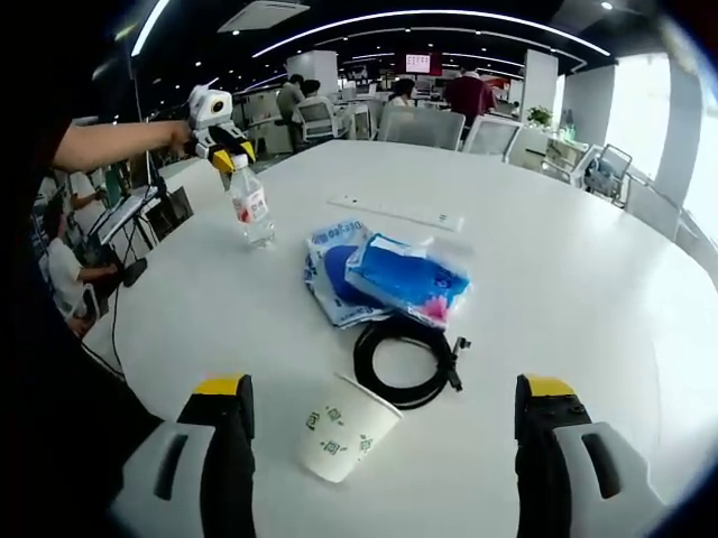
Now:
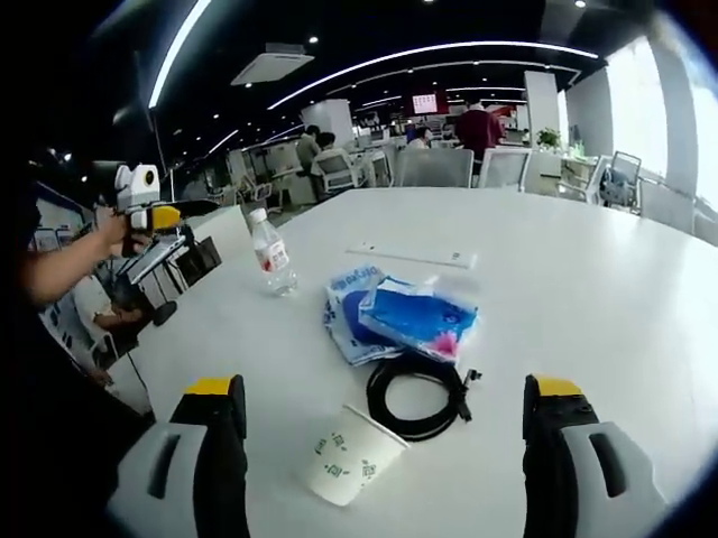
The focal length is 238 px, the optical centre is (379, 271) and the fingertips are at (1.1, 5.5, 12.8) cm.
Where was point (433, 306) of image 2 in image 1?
[426, 269]
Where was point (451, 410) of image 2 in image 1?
[441, 378]
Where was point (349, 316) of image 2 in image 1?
[331, 273]
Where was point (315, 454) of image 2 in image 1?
[308, 429]
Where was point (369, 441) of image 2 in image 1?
[366, 414]
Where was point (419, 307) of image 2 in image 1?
[410, 269]
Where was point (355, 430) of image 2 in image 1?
[351, 402]
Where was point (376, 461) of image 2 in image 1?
[373, 435]
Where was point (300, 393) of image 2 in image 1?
[281, 358]
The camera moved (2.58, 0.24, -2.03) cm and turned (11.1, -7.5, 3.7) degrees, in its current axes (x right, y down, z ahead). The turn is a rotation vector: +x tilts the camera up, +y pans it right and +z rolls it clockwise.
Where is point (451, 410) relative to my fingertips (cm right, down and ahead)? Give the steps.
In image 1: (441, 378)
Lens distortion: too large to triangulate
Estimated depth ≈ 21.3 cm
Right of the camera ≈ 7.6 cm
Down from the camera ≈ 14.8 cm
Offset = (right, down, depth) - fingertips = (7.6, 14.8, 21.3) - (1.1, 5.5, 12.8) = (6.5, 9.3, 8.5) cm
Between the fingers? no
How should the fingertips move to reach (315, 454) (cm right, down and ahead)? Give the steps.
In image 1: (308, 429)
Lens distortion: too large to triangulate
Estimated depth ≈ 15.2 cm
Right of the camera ≈ -5.4 cm
Down from the camera ≈ 15.6 cm
Offset = (right, down, depth) - fingertips = (-5.4, 15.6, 15.2) - (1.1, 5.5, 12.8) = (-6.5, 10.1, 2.4) cm
Between the fingers? no
